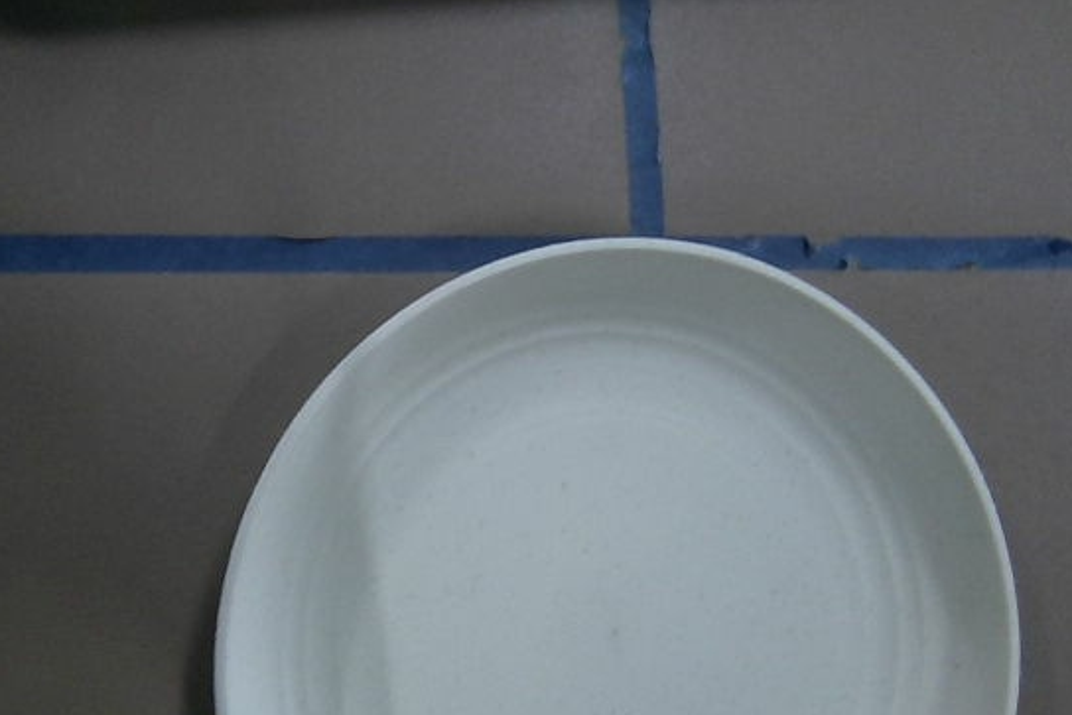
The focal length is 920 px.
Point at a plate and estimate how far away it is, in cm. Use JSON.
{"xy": [629, 503], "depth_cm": 24.8}
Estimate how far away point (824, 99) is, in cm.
27.0
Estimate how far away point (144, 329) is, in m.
0.239
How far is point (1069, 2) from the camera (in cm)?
28.3
